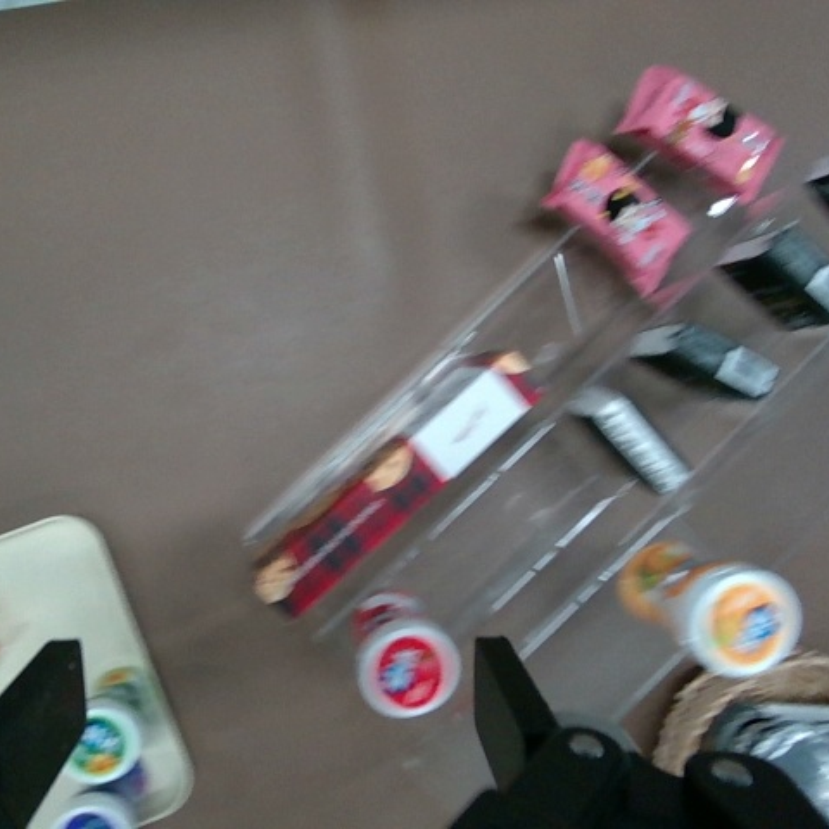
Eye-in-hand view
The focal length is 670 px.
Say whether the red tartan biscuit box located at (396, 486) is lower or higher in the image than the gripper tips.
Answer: In the image, the red tartan biscuit box located at (396, 486) appears higher than the gripper tips.
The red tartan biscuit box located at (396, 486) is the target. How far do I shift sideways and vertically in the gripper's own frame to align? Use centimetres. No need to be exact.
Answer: Move 6 cm to the right and 3 cm down.
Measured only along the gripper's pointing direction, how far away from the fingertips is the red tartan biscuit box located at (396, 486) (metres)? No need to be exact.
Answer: Still 0.30 m.
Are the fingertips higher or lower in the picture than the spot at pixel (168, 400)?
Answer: In the picture, the fingertips appear lower than the spot at pixel (168, 400).
